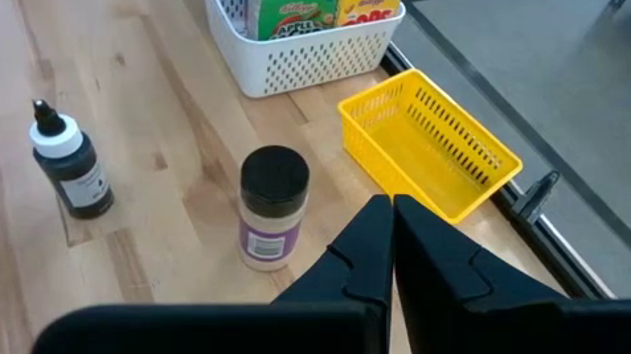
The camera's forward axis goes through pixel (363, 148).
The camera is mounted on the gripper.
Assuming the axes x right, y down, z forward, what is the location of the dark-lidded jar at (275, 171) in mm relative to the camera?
(-54, 16, 281)
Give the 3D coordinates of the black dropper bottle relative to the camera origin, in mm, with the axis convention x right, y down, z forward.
(-192, 4, 280)
